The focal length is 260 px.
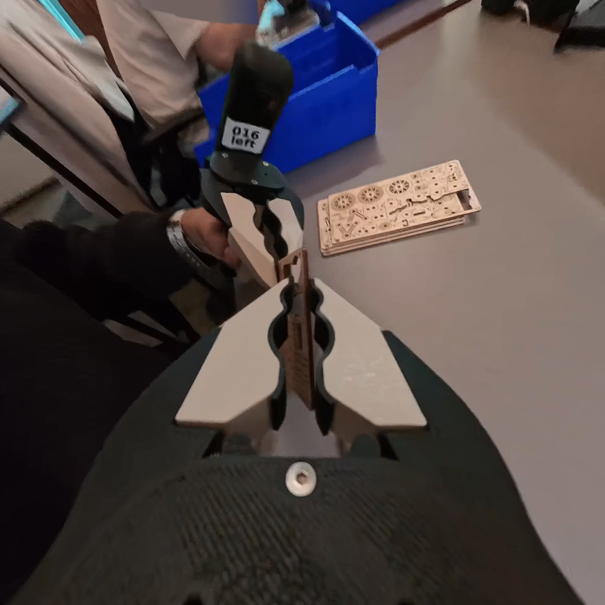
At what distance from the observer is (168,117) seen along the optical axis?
2.857 feet

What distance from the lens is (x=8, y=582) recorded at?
0.557ft

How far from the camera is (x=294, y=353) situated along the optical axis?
152 mm

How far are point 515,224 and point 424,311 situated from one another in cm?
13.7

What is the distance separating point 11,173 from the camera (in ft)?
8.277

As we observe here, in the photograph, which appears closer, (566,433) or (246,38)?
(566,433)

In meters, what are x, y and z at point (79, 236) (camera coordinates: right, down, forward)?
(-0.307, -0.090, 0.354)

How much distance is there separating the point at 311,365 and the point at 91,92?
1182 mm

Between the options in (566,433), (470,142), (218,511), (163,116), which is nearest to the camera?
(218,511)

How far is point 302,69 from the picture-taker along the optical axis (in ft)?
1.578

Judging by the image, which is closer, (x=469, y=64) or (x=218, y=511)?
(x=218, y=511)

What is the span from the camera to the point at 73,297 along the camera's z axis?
34.3 cm

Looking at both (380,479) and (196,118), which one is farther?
(196,118)

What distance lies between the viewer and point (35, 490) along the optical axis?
193mm

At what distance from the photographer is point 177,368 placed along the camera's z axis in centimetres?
7.8

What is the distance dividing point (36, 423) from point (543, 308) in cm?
44.1

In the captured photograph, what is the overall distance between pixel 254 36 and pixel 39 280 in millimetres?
864

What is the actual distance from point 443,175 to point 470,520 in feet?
1.185

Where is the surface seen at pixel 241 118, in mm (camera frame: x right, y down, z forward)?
(-52, -156, 218)

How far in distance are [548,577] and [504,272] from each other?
0.271 metres

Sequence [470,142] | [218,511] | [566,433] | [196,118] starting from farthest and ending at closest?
[196,118] > [470,142] > [566,433] > [218,511]

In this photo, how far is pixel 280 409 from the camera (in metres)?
0.075

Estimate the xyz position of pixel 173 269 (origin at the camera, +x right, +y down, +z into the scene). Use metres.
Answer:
(-0.169, -0.042, 0.337)
